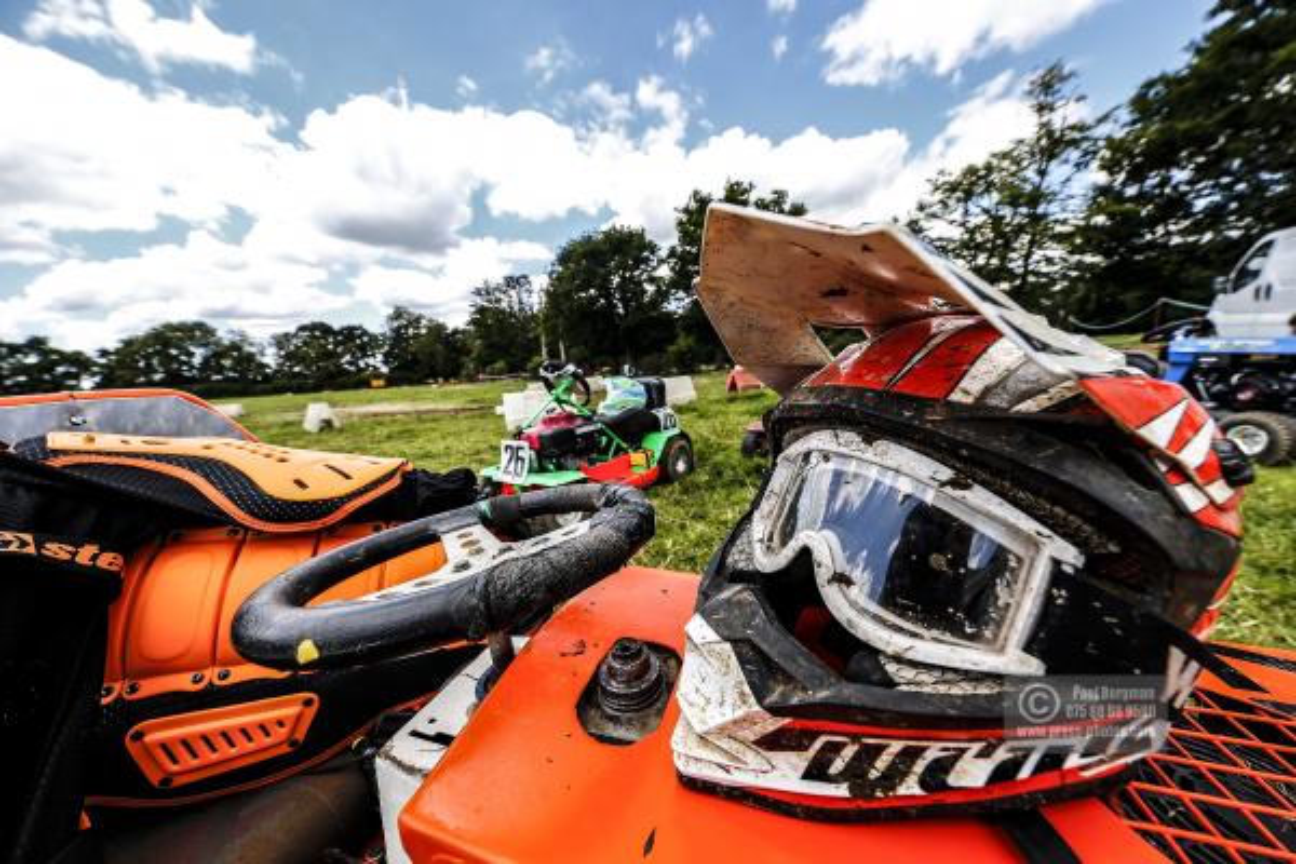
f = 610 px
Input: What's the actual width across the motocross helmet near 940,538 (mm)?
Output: I'd say 285 millimetres.
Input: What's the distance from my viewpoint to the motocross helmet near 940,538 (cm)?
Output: 33.5 centimetres from the camera.
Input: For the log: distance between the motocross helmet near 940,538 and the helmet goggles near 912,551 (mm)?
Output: Looks like 17 millimetres.
